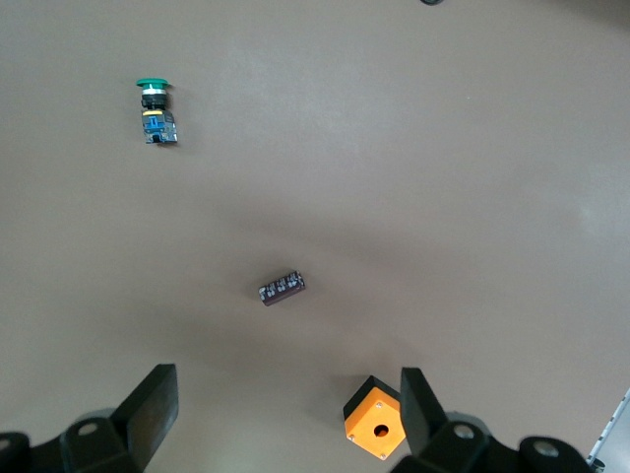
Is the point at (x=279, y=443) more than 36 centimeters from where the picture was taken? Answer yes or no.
yes
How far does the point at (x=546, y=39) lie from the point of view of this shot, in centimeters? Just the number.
49.9
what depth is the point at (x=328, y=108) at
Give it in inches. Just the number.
20.1
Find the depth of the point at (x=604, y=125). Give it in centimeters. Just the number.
52.5
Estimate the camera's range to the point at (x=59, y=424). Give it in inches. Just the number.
23.7
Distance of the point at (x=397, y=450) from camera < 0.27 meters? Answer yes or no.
no
